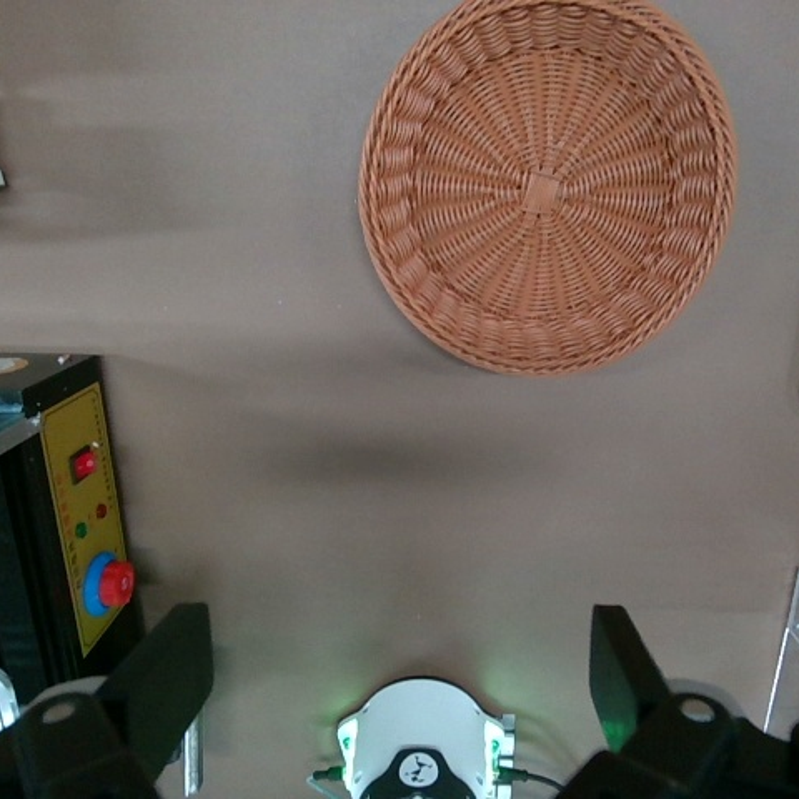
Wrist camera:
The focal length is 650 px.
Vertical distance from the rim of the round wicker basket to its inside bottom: 45 mm
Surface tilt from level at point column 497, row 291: 4 degrees
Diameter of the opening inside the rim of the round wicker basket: 276 mm
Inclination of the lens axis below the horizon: 72 degrees
